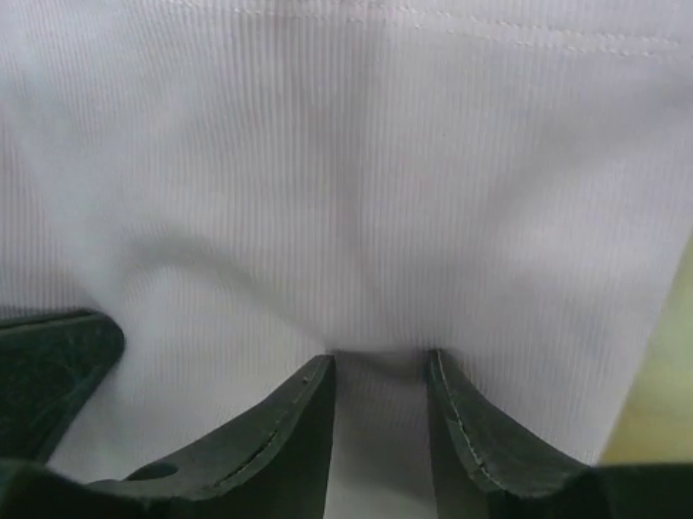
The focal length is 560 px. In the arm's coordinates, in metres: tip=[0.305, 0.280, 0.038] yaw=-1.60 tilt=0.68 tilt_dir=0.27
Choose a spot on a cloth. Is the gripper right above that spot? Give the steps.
Cloth: pixel (376, 157)
Where the gripper would land: (382, 365)
Error right in the picture ≈ 0.000 m
Error up in the picture ≈ 0.055 m
Picture right, in the arm's axes = (cos(yaw), sin(yaw)) = (cos(-1.60), sin(-1.60)) = (-0.029, -1.000)
Picture up, in the arm's axes = (-sin(yaw), cos(yaw)) = (1.000, -0.029)
Move = error right * picture right + error up * picture up = 0.000 * (-0.029, -1.000) + 0.055 * (1.000, -0.029) = (0.055, -0.002) m
Goal = tip + move = (0.305, 0.280) + (0.055, -0.002) = (0.360, 0.278) m
Length of the move = sqrt(0.055^2 + (-0.002)^2) = 0.055 m
Lined up (within 0.02 m)? 0.055 >= 0.02, so no
